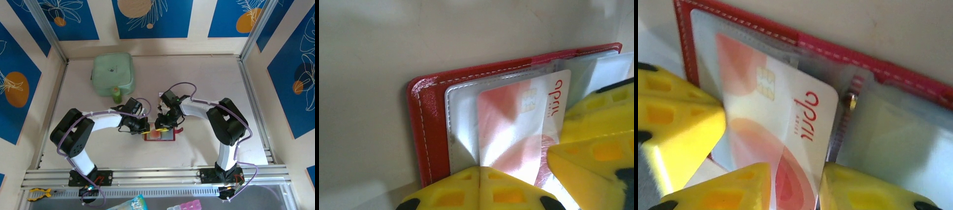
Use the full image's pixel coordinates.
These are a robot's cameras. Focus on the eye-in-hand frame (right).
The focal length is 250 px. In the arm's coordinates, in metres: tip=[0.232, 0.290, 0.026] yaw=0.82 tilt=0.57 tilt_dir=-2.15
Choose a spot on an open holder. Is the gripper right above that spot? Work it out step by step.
Open holder: at (742, 18)
Where the gripper would land: (798, 170)
Offset right in the image ≈ -0.028 m
Offset up in the image ≈ 0.052 m
Image right, in the arm's axes = (cos(yaw), sin(yaw)) = (cos(0.82), sin(0.82)) = (0.682, 0.731)
Image up, in the arm's axes = (-sin(yaw), cos(yaw)) = (-0.731, 0.682)
Move = offset right × image right + offset up × image up = -0.028 × (0.682, 0.731) + 0.052 × (-0.731, 0.682) = (-0.057, 0.015) m
Goal = tip + move = (0.232, 0.290) + (-0.057, 0.015) = (0.175, 0.305) m
Length of the move = √((-0.057)² + 0.015²) = 0.059 m
Lined up (within 0.02 m)? 0.059 ≥ 0.02, so no
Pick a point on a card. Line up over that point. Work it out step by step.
Card: at (775, 111)
Where the gripper would land: (798, 170)
Offset right in the image ≈ -0.012 m
Offset up in the image ≈ 0.022 m
Image right, in the arm's axes = (cos(yaw), sin(yaw)) = (cos(0.82), sin(0.82)) = (0.682, 0.731)
Image up, in the arm's axes = (-sin(yaw), cos(yaw)) = (-0.731, 0.682)
Move = offset right × image right + offset up × image up = -0.012 × (0.682, 0.731) + 0.022 × (-0.731, 0.682) = (-0.024, 0.006) m
Goal = tip + move = (0.232, 0.290) + (-0.024, 0.006) = (0.208, 0.296) m
Length of the move = √((-0.024)² + 0.006²) = 0.025 m
Lined up already (within 0.02 m)? 0.025 ≥ 0.02, so no
